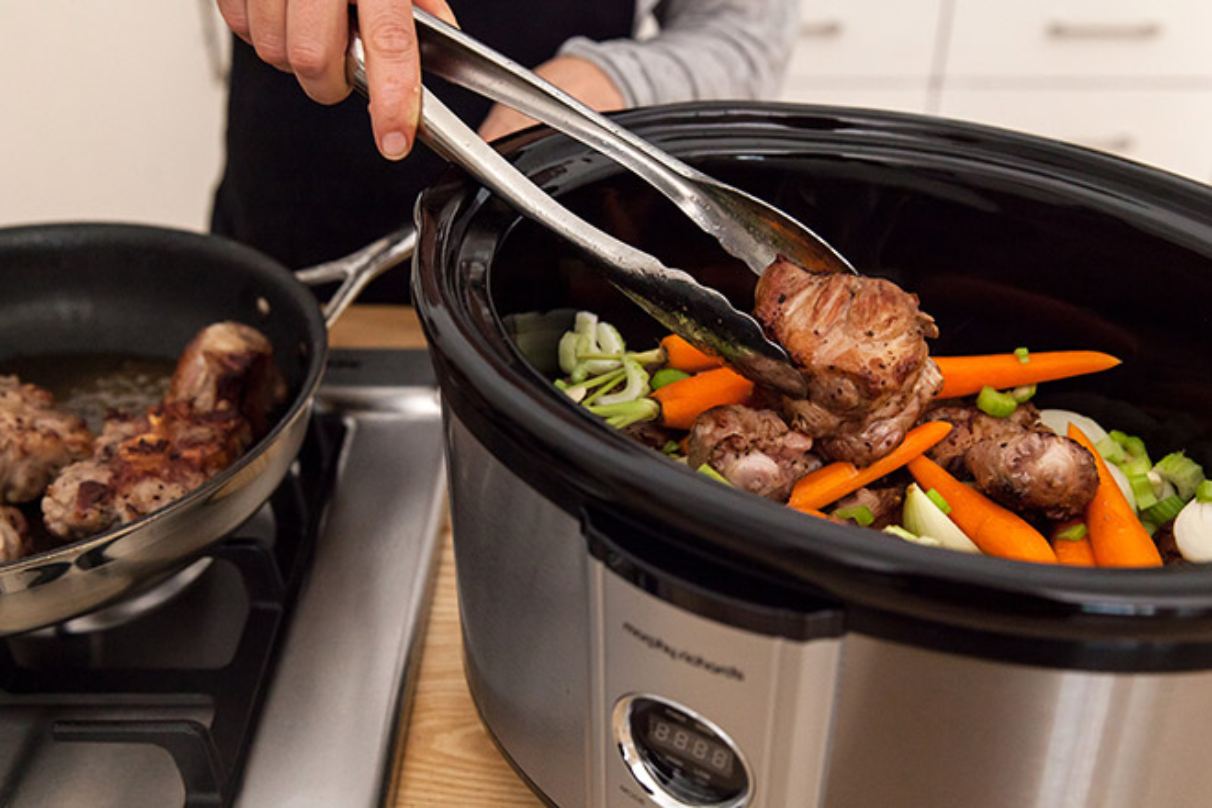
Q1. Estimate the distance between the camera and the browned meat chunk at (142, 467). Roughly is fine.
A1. About 28 inches.

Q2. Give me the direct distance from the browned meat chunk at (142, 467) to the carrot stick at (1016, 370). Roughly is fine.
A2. About 15 inches.

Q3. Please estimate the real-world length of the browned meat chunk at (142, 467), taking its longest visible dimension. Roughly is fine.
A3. About 4 inches.

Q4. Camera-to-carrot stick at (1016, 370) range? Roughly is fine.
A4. About 26 inches.

